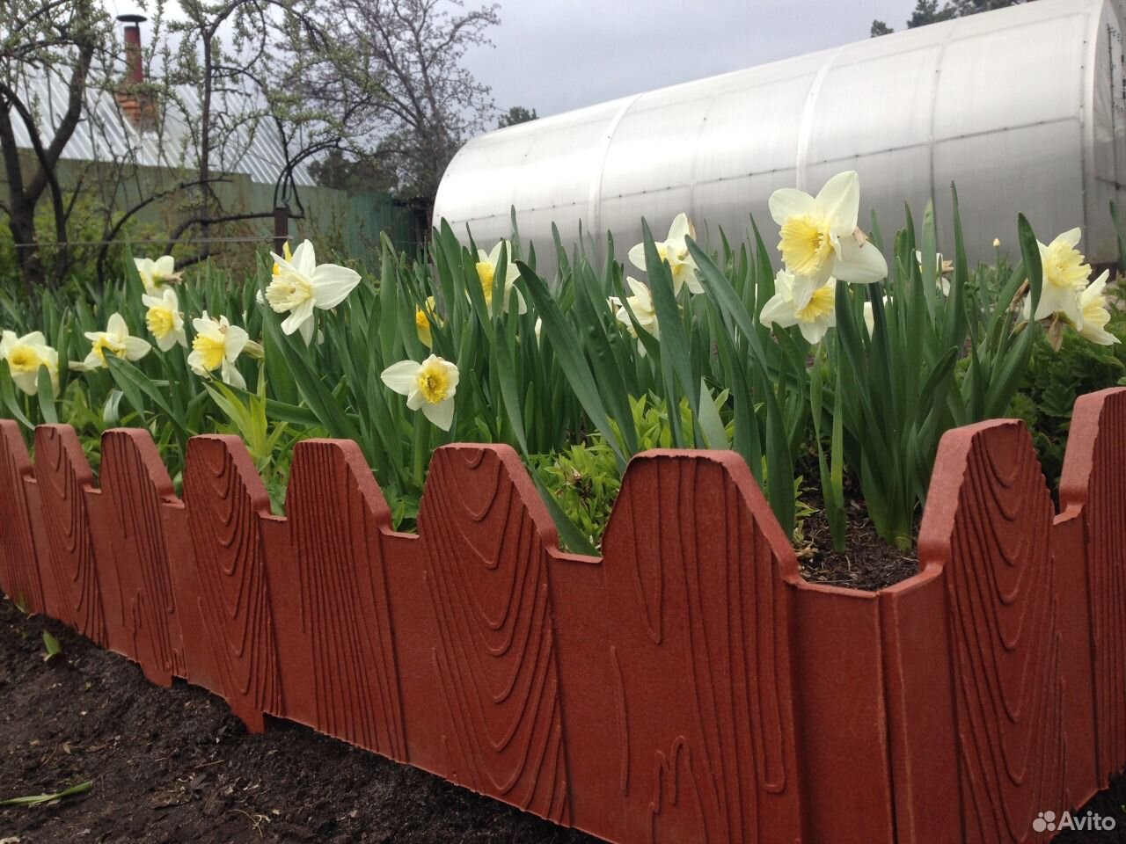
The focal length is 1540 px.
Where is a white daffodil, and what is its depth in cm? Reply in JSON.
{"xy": [824, 236], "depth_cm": 127.6}
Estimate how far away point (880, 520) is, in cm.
131.7
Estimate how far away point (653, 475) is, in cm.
125.7
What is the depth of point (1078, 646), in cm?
128.1
